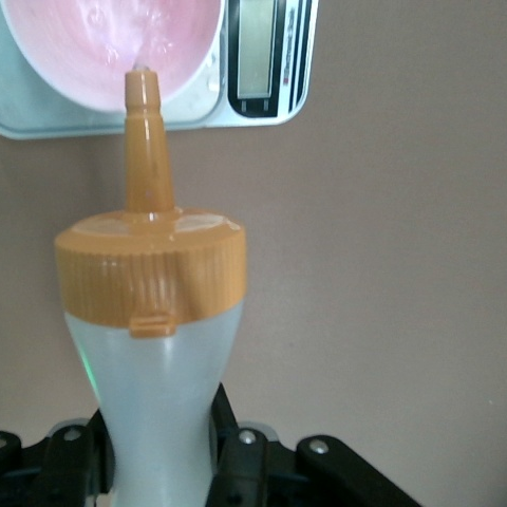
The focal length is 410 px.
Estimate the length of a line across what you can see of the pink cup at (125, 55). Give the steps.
Actual size ≈ 7.1 cm
Edges: (24, 55), (207, 55)
Size in pixels = 207 − 24 = 183 px
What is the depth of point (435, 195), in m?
0.330
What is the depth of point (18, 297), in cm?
35.7
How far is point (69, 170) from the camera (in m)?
0.296
